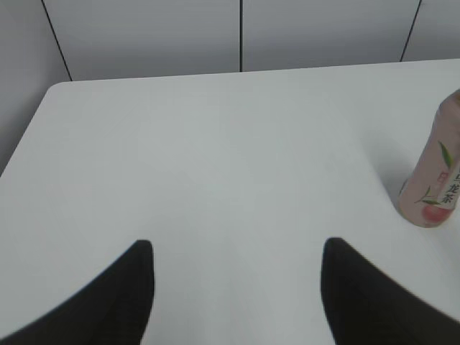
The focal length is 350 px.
What is the fingertip distance to the bottle at 428,194?
(1) 0.73 m
(2) 0.38 m

2

